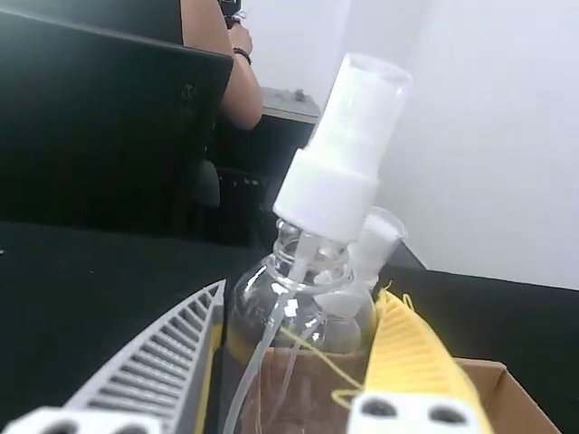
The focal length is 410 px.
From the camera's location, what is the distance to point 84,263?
352 mm

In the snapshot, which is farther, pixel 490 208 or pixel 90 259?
pixel 490 208

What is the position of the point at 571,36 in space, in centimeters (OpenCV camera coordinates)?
(62.9, -37.5, 87.5)

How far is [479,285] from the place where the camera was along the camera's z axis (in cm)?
47.6

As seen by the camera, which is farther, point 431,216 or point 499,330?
point 431,216

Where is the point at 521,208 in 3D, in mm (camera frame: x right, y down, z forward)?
(564, -7, 957)

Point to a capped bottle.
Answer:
(311, 235)

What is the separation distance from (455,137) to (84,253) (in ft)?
3.586

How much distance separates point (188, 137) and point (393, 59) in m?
1.146

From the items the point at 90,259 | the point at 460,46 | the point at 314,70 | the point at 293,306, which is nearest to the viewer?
the point at 293,306

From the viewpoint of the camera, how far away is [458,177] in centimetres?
115.6

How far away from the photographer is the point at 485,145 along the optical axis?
3.538 ft

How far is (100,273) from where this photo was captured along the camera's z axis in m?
0.343

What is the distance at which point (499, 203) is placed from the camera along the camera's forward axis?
101.5 centimetres

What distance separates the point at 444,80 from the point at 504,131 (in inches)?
12.02

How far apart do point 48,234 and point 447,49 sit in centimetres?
124.0

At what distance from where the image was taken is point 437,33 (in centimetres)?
129.8

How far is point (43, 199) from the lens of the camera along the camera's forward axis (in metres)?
0.573
